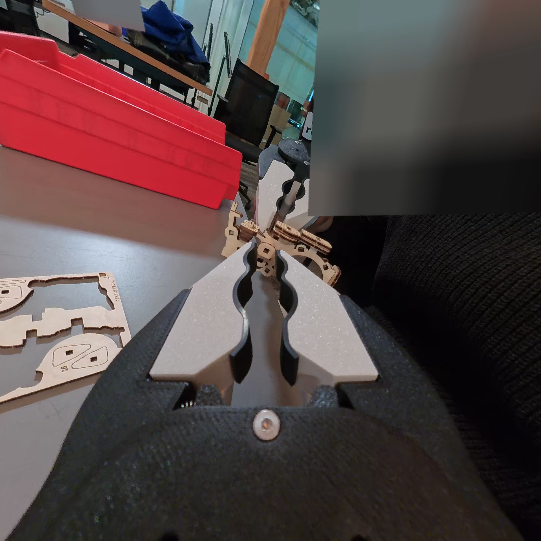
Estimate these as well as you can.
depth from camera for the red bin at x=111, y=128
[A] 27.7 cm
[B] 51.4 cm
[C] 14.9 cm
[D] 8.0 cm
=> A
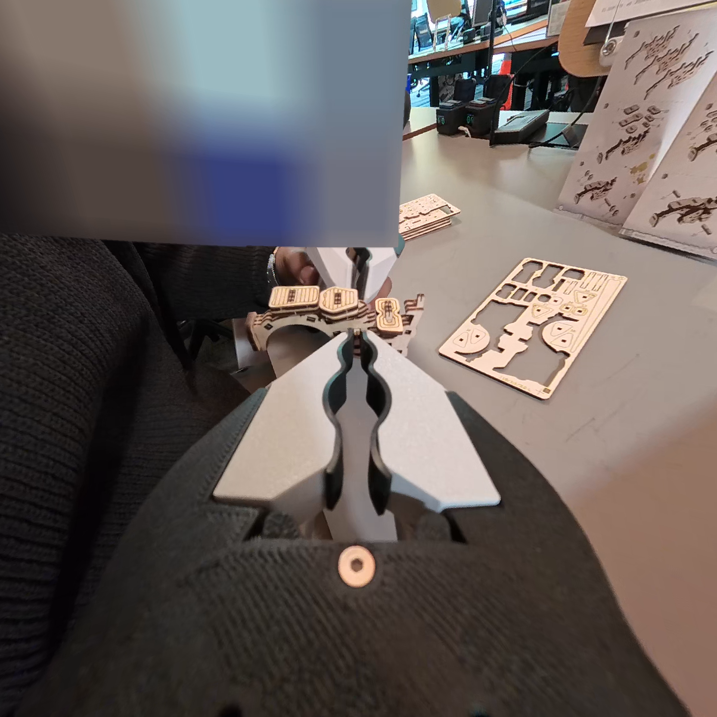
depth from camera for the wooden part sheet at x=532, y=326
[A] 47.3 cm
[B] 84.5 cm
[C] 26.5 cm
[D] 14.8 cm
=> C
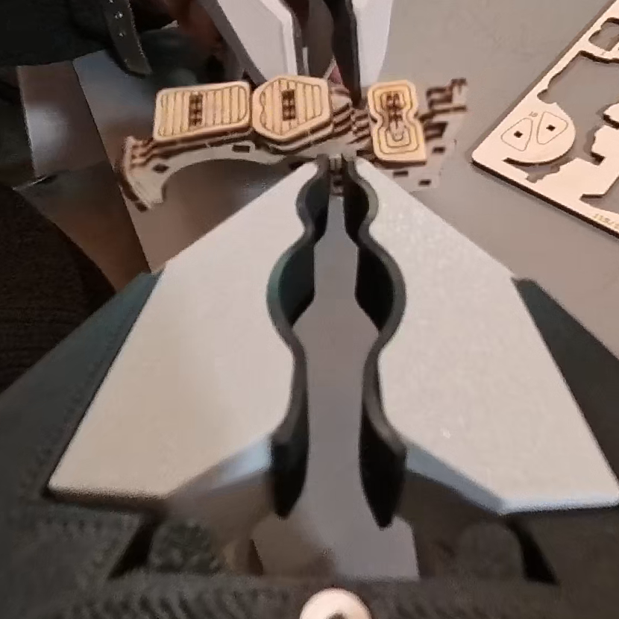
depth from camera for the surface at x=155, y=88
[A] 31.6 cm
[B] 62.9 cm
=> A
